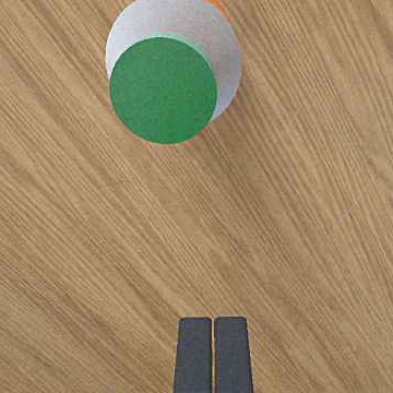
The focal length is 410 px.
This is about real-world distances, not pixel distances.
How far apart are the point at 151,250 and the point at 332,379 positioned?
0.693 ft

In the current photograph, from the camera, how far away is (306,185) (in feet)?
0.901

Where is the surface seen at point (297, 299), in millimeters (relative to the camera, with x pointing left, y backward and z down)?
(-81, -323, 82)

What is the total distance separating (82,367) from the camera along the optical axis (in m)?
0.363

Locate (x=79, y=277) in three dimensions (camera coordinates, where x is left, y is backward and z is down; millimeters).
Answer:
(87, -317, 61)

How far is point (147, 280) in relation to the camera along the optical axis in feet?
1.038

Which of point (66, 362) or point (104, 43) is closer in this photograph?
point (104, 43)

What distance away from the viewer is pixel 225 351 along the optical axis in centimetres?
10.8

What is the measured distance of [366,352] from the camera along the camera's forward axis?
349 millimetres

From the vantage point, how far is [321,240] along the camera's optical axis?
11.64 inches

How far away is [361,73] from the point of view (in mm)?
239

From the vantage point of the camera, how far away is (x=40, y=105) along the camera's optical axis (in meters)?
0.255

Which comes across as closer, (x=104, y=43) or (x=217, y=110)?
(x=217, y=110)

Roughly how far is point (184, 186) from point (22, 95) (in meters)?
0.111

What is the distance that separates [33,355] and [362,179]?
0.300m

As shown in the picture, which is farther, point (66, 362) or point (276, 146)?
point (66, 362)

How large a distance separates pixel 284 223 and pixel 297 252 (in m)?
0.028
